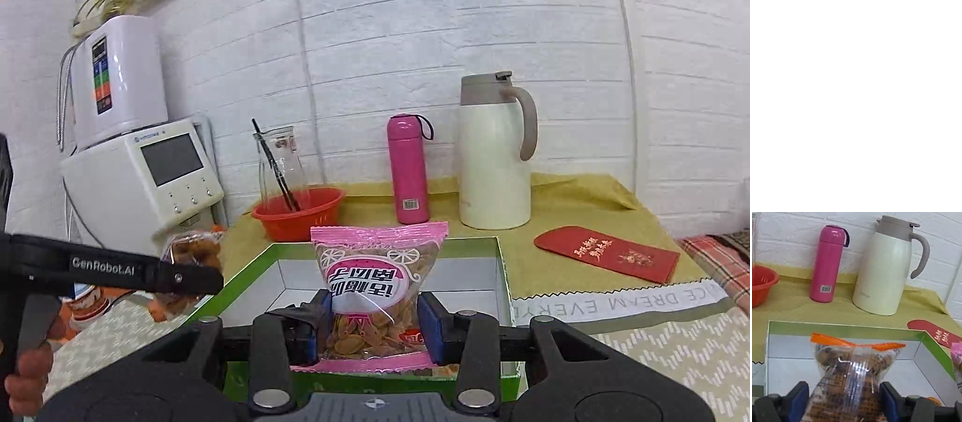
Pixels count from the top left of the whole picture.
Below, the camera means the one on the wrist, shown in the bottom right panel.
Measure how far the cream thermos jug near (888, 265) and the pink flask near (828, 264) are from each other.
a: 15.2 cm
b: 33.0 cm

a: 15.2 cm

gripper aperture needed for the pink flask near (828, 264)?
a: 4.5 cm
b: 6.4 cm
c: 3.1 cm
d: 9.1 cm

b: 6.4 cm

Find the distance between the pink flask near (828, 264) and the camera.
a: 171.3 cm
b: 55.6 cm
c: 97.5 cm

b: 55.6 cm

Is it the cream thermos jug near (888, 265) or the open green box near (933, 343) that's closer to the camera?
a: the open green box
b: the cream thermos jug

a: the open green box

